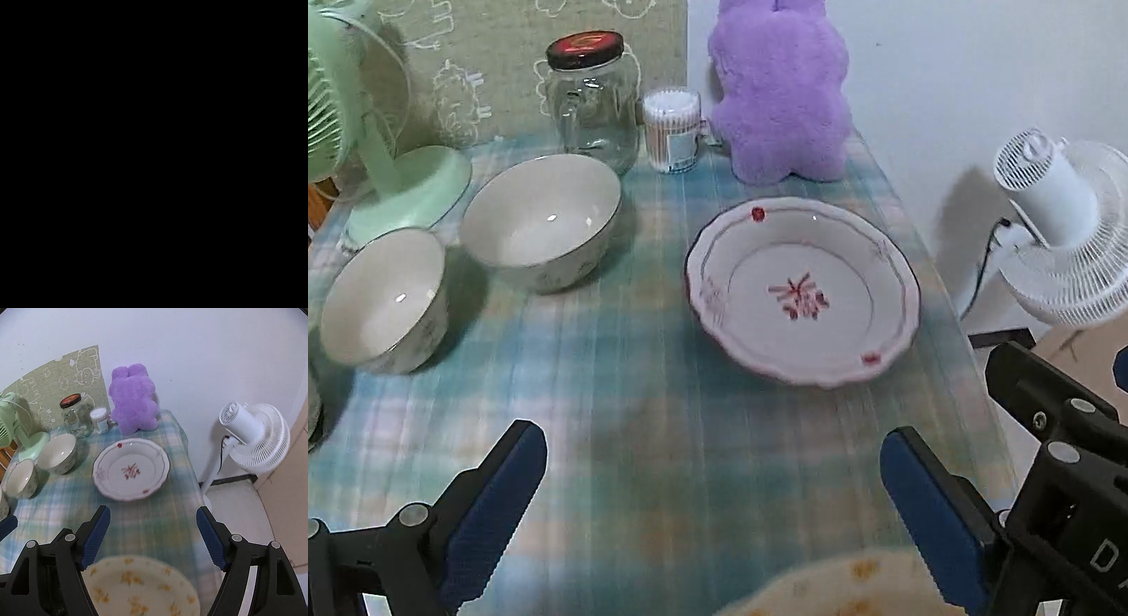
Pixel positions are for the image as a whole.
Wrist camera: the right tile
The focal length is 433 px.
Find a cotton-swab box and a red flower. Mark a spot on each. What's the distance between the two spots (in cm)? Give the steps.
Cotton-swab box: at (674, 128), depth ~ 38.6 cm
Red flower: at (803, 290), depth ~ 33.8 cm
Difference across the image ~ 19.0 cm
Depth difference = 38.6 - 33.8 = 4.8 cm
Total distance = sqrt(difference across the image**2 + depth difference**2) = sqrt(19.0**2 + 4.8**2) = 19.6 cm
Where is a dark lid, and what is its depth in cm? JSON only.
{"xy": [586, 51], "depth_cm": 31.5}
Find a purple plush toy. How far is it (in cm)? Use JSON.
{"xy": [779, 85], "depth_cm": 36.0}
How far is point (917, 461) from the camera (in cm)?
8.9
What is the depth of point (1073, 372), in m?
0.893
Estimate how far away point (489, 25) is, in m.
0.359
